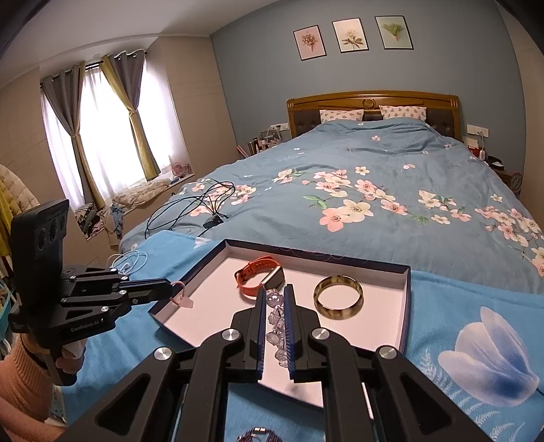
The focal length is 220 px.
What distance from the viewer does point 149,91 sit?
2.058 metres

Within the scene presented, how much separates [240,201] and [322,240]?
51.2 centimetres

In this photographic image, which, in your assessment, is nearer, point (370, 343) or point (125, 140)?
point (370, 343)

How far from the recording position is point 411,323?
0.608 feet

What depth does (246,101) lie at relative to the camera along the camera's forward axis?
2.527 meters

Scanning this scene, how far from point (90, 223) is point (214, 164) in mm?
1691

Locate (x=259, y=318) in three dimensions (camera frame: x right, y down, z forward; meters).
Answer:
(-0.006, 0.043, 0.089)

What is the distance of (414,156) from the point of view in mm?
987

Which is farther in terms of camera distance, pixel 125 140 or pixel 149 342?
pixel 125 140

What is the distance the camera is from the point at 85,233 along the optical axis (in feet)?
4.863

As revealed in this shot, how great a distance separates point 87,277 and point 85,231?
6.666ft

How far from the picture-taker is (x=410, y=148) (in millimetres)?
1184

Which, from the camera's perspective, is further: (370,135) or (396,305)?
(370,135)

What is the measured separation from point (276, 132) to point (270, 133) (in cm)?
7.9

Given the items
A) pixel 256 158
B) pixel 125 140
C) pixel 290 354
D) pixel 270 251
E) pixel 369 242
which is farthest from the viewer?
pixel 125 140

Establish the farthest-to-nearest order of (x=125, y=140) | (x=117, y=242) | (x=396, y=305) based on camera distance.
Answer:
(x=125, y=140)
(x=117, y=242)
(x=396, y=305)

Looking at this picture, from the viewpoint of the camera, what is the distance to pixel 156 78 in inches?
77.89

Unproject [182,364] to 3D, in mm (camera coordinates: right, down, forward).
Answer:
(-33, 52, 63)

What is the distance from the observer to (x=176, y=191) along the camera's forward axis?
2295mm

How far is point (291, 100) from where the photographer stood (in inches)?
86.12

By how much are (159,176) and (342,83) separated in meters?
2.316

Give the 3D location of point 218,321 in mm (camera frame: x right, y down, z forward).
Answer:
(-70, 129, 255)

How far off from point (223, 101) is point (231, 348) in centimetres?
313.7
